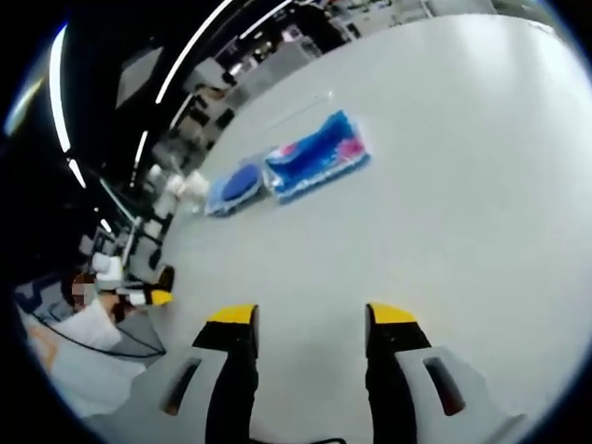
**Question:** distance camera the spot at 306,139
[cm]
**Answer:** 27.9

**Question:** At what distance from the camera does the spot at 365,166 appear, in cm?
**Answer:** 19.3

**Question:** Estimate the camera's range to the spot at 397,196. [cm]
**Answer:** 15.3

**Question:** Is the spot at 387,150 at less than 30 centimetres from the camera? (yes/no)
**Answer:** yes

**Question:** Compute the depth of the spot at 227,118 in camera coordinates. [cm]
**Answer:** 299.9

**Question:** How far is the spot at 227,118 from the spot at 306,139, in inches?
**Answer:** 135.1

